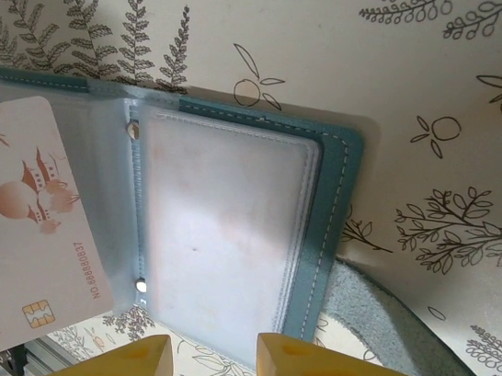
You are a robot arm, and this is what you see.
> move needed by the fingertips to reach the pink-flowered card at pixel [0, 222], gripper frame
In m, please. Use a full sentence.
The three-part move needed to put the fingertips on the pink-flowered card at pixel [0, 222] is 0.067 m to the left, 0.022 m up and 0.031 m forward.
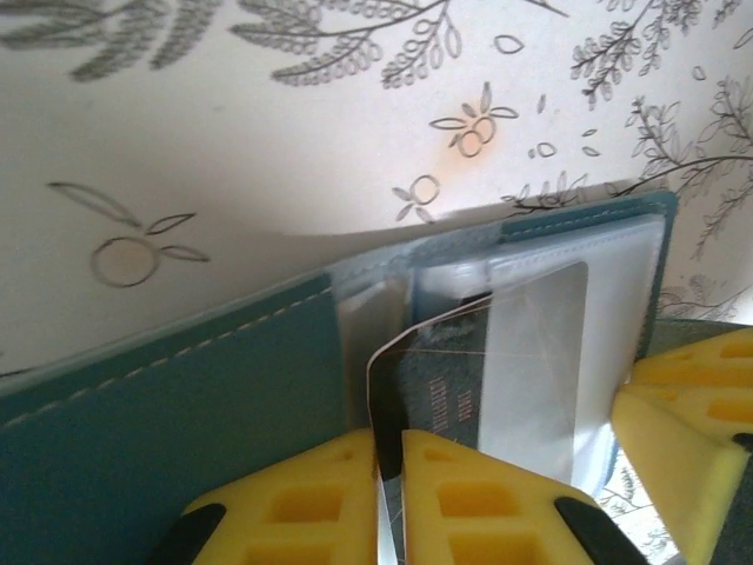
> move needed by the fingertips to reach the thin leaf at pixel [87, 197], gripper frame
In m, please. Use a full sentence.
The three-part move needed to put the fingertips on the thin leaf at pixel [87, 197] is 0.042 m to the left, 0.055 m up and 0.008 m back.
